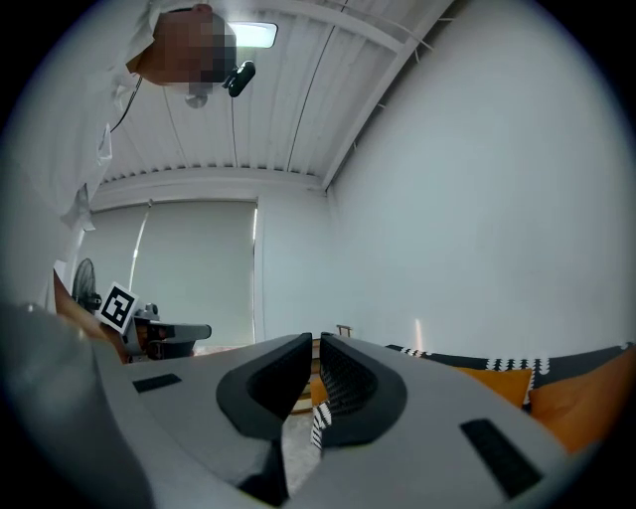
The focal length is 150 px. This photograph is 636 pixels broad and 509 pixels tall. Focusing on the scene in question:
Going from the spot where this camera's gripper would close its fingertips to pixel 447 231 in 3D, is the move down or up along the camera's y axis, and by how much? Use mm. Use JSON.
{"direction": "up", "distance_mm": 208}

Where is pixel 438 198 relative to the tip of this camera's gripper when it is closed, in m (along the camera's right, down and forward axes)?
(0.759, -0.423, 0.643)

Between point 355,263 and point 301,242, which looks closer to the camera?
point 355,263

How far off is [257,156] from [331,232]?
145.2 cm

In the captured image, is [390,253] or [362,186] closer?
[390,253]

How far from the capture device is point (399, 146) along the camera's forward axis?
993 mm

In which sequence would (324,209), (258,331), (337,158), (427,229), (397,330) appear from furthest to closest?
(324,209) → (337,158) → (258,331) → (397,330) → (427,229)

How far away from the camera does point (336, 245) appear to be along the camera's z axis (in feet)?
6.479

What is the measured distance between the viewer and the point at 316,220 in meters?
2.052

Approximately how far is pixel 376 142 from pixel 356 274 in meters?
1.420

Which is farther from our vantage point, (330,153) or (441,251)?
(330,153)

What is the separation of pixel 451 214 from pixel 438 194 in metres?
0.160

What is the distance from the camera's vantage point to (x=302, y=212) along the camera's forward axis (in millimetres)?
2024

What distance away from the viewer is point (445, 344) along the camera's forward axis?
64.0 cm

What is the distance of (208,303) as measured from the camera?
1.494 metres

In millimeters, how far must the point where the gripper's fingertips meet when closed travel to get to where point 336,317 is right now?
1749

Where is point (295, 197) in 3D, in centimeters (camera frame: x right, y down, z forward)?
(-31.7, -87.3, 206.9)

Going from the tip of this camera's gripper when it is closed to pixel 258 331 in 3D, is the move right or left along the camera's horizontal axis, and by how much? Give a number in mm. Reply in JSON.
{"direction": "left", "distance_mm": 601}

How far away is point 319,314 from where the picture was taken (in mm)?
1662

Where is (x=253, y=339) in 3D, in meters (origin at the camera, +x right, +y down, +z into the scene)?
(-0.738, 0.948, 1.543)

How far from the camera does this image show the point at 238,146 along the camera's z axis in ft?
4.923

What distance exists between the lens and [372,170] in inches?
53.37

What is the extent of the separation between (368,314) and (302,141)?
2.123m

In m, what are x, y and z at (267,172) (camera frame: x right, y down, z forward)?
(-0.717, -1.230, 1.939)

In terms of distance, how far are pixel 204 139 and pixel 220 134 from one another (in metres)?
0.222

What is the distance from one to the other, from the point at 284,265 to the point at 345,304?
0.854 m

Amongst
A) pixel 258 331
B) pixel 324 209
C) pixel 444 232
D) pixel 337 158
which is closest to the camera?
pixel 444 232
